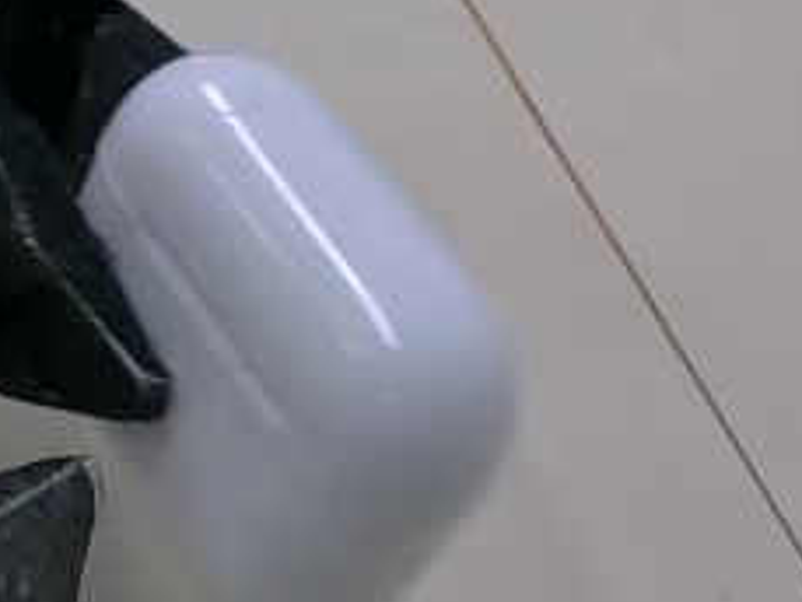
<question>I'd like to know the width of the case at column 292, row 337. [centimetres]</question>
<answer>2.9 centimetres</answer>
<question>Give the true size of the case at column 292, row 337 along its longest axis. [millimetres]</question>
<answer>50 millimetres</answer>
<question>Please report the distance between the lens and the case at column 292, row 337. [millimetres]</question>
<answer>112 millimetres</answer>
